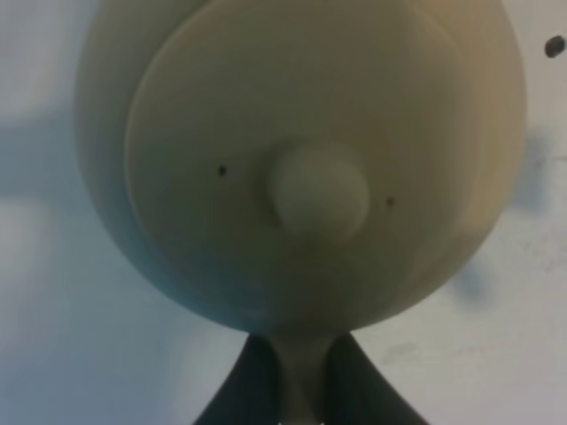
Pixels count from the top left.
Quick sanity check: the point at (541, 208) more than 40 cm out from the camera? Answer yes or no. No.
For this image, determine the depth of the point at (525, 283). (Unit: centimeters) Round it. Approx. 19 cm.
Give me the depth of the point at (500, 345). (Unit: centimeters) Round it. Approx. 19 cm.
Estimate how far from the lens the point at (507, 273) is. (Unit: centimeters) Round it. Approx. 18 cm.
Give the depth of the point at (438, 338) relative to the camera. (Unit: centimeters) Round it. Approx. 19 cm.
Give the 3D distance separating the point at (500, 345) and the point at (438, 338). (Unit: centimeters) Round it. Approx. 2 cm.
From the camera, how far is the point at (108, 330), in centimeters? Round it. Approx. 20 cm.
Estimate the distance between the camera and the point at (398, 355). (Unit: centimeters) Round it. Approx. 19 cm.
